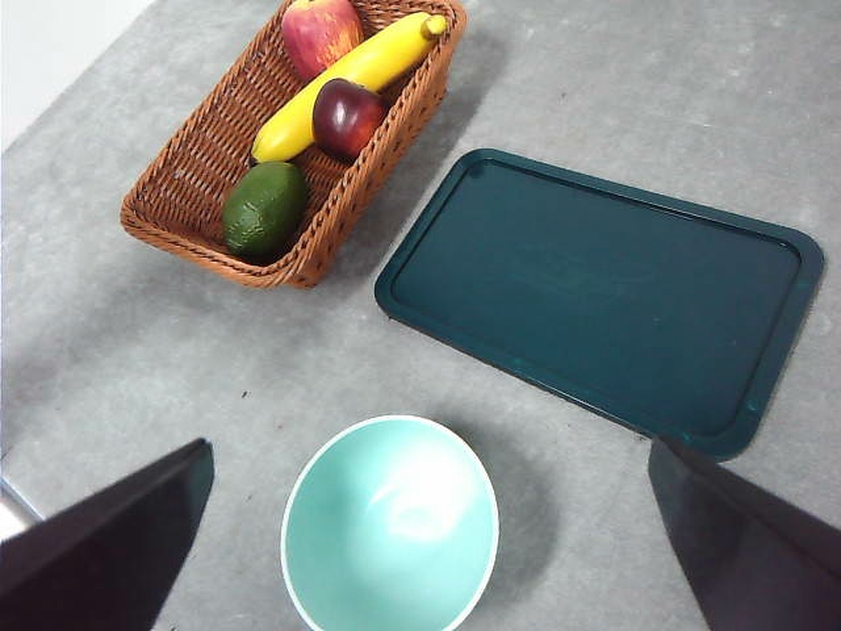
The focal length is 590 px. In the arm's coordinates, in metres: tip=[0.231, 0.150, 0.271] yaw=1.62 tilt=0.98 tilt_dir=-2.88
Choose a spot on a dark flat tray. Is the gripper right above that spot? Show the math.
Dark flat tray: at (605, 296)
Going straight down, the gripper lands at: (571, 609)
Error right in the image ≈ 0.048 m
Error up in the image ≈ 0.186 m
Image right, in the arm's axes = (cos(yaw), sin(yaw)) = (cos(1.62), sin(1.62)) = (-0.049, 0.999)
Image up, in the arm's axes = (-sin(yaw), cos(yaw)) = (-0.999, -0.049)
Move = error right × image right + error up × image up = 0.048 × (-0.049, 0.999) + 0.186 × (-0.999, -0.049) = (-0.188, 0.039) m
Goal = tip + move = (0.231, 0.150) + (-0.188, 0.039) = (0.043, 0.189) m
Length of the move = √((-0.188)² + 0.039²) = 0.192 m
Lined up (within 0.02 m)? 0.192 ≥ 0.02, so no
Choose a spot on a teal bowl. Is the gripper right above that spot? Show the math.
Teal bowl: at (390, 523)
Going straight down, the gripper lands at: (571, 609)
Error right in the image ≈ -0.103 m
Error up in the image ≈ 0.050 m
Image right, in the arm's axes = (cos(yaw), sin(yaw)) = (cos(1.62), sin(1.62)) = (-0.049, 0.999)
Image up, in the arm's axes = (-sin(yaw), cos(yaw)) = (-0.999, -0.049)
Move = error right × image right + error up × image up = -0.103 × (-0.049, 0.999) + 0.050 × (-0.999, -0.049) = (-0.045, -0.105) m
Goal = tip + move = (0.231, 0.150) + (-0.045, -0.105) = (0.186, 0.045) m
Length of the move = √((-0.045)² + (-0.105)²) = 0.114 m
Lined up (within 0.02 m)? 0.114 ≥ 0.02, so no
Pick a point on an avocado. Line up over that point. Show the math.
Avocado: at (264, 207)
Going straight down, the gripper lands at: (571, 609)
Error right in the image ≈ -0.184 m
Error up in the image ≈ 0.268 m
Image right, in the arm's axes = (cos(yaw), sin(yaw)) = (cos(1.62), sin(1.62)) = (-0.049, 0.999)
Image up, in the arm's axes = (-sin(yaw), cos(yaw)) = (-0.999, -0.049)
Move = error right × image right + error up × image up = -0.184 × (-0.049, 0.999) + 0.268 × (-0.999, -0.049) = (-0.259, -0.197) m
Goal = tip + move = (0.231, 0.150) + (-0.259, -0.197) = (-0.028, -0.047) m
Length of the move = √((-0.259)² + (-0.197)²) = 0.325 m
Lined up to begin with (within 0.02 m)? 0.325 ≥ 0.02, so no
